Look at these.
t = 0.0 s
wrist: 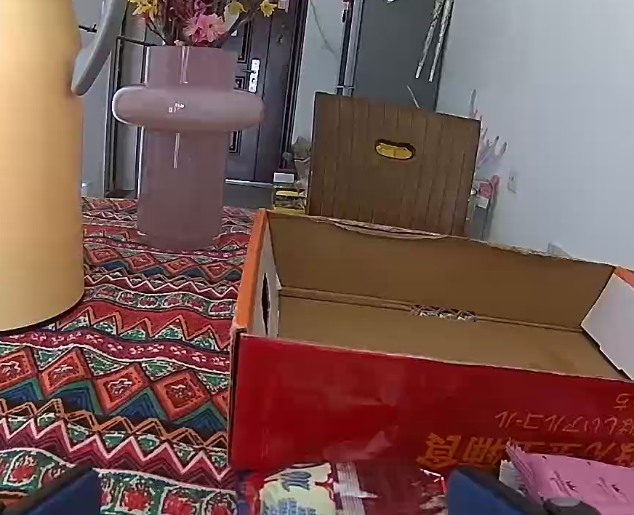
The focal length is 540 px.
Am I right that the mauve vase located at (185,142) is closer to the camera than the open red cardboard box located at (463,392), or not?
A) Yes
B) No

B

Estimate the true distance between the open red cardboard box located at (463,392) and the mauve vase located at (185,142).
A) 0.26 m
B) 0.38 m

B

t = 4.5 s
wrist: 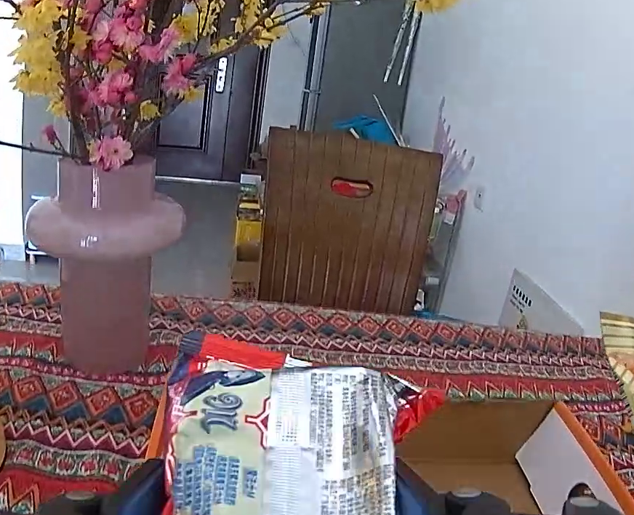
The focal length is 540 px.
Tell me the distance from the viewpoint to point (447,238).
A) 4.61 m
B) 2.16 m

B

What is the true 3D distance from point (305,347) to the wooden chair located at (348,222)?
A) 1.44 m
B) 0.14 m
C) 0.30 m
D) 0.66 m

D

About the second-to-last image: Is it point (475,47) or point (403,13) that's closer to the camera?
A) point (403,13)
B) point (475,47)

B

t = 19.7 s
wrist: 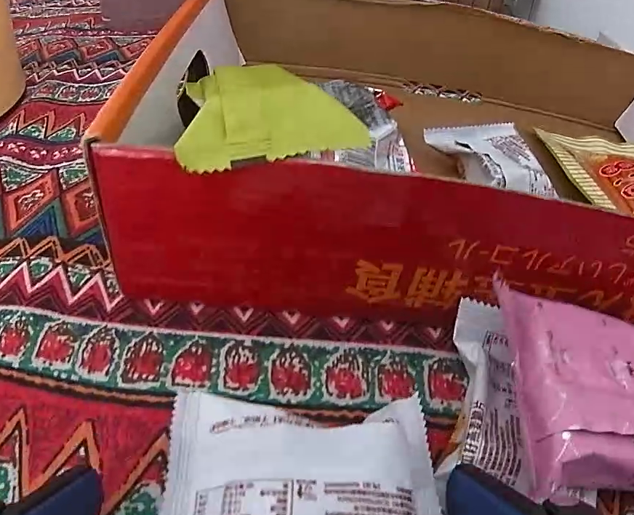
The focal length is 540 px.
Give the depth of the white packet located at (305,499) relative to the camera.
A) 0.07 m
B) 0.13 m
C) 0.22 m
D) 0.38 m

B

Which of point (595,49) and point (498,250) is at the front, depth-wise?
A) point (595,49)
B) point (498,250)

B

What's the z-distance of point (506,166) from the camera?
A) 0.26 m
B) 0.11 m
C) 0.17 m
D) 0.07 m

A

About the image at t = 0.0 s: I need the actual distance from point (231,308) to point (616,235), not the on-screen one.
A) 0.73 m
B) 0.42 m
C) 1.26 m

C

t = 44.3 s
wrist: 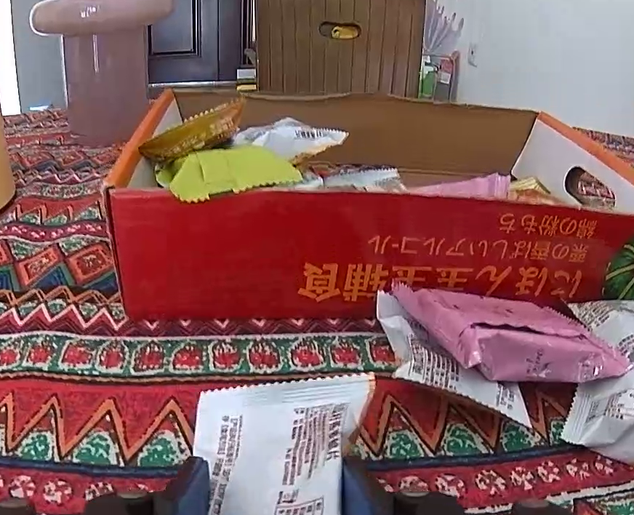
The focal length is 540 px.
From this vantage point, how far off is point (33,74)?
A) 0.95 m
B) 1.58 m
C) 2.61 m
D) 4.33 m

C

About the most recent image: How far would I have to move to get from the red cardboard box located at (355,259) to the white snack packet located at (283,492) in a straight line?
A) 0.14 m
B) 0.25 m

A

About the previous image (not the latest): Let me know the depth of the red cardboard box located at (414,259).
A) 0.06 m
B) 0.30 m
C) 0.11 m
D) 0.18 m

D

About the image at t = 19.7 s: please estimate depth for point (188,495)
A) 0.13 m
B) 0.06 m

A

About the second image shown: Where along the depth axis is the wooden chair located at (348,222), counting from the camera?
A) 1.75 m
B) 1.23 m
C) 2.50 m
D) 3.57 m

B

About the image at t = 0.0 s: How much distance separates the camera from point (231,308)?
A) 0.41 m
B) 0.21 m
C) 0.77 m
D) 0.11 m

A

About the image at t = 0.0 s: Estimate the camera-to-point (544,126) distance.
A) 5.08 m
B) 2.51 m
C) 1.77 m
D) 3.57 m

C

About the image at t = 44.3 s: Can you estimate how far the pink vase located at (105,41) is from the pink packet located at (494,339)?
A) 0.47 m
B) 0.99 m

A

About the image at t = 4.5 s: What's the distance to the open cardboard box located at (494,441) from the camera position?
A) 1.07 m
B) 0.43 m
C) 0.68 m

B

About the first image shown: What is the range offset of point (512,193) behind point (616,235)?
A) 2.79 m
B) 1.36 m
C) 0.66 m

C

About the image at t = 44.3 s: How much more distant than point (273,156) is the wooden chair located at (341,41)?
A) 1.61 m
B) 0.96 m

B

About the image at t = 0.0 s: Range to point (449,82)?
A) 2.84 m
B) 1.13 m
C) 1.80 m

A

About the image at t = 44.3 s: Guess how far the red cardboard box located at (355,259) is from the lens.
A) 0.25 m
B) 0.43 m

A

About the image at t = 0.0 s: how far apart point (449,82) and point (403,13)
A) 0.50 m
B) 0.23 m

A

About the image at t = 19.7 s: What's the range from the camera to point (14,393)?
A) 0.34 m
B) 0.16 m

B

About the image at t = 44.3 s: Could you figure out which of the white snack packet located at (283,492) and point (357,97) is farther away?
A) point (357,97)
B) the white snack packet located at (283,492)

A

